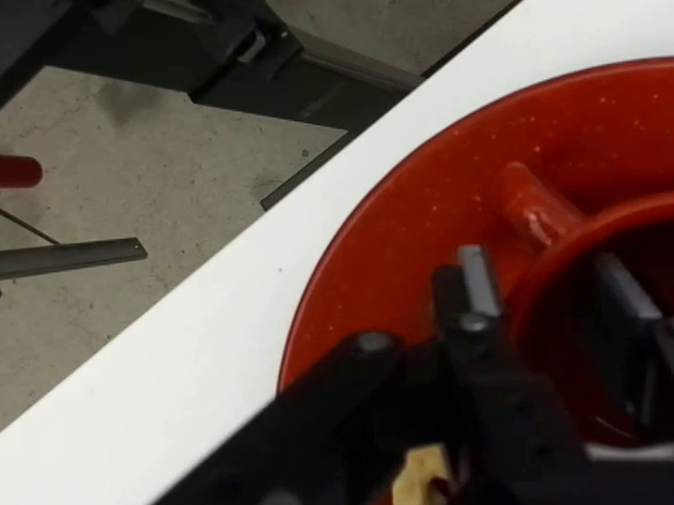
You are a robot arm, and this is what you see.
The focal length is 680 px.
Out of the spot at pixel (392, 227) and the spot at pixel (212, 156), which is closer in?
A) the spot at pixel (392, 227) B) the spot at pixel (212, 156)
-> A
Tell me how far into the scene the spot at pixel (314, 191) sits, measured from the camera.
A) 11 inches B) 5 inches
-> A
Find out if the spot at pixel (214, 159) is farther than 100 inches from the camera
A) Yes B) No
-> B
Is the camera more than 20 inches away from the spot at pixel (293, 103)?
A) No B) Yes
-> B
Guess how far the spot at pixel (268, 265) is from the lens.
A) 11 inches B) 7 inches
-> A
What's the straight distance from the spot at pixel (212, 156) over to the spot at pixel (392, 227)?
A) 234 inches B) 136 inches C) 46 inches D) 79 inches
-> C
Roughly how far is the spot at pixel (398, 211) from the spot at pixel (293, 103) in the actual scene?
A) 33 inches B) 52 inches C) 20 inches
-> C
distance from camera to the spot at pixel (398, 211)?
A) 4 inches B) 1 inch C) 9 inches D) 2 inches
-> C
